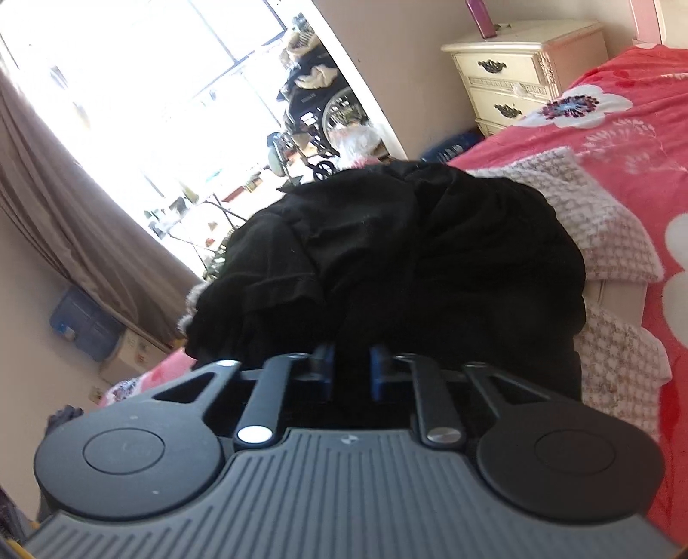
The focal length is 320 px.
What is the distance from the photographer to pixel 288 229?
16.6cm

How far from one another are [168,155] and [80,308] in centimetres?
199.9

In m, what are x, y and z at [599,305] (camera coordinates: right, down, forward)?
(0.193, 0.028, 0.191)

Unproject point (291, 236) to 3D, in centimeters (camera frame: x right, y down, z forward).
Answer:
(-2.9, -1.7, 16.2)

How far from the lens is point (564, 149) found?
1.085 feet

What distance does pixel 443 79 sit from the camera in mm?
1254

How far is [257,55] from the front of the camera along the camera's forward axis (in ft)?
7.812

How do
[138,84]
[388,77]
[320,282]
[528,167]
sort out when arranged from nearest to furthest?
[320,282] → [528,167] → [388,77] → [138,84]

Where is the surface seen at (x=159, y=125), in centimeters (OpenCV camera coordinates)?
(-181.3, -137.9, 247.3)

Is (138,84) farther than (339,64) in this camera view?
Yes

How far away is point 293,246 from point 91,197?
153.8cm

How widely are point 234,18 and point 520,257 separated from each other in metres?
3.251

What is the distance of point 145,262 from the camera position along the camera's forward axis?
53.25 inches

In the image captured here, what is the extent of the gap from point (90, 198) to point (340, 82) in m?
1.409

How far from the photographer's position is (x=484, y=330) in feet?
0.498

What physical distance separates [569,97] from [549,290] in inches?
24.47

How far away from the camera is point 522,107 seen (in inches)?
37.27

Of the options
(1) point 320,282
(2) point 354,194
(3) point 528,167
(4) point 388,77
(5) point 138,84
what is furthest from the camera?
(5) point 138,84

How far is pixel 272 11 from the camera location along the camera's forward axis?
7.126 feet

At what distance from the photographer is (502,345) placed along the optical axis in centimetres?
14.8

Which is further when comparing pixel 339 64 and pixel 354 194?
pixel 339 64

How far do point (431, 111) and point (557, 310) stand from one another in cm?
142.1

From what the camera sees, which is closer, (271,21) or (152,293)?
(152,293)
